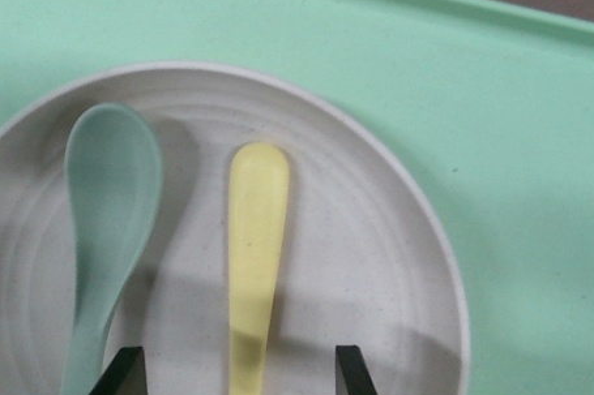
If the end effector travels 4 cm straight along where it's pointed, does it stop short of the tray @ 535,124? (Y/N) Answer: N
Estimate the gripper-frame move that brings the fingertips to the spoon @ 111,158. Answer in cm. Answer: 4.7 to the left / 6.7 up / 2.6 forward
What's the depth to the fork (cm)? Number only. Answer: 18.5
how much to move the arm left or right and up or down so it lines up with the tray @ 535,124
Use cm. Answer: 10.6 to the right / 7.9 up
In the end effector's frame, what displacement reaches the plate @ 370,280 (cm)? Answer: 4.8 to the right / 2.0 up / 3.0 forward
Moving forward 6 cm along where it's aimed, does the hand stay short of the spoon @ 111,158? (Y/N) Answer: N
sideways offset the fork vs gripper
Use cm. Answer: 0.6 to the right
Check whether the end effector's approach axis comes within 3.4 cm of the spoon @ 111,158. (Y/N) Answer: N
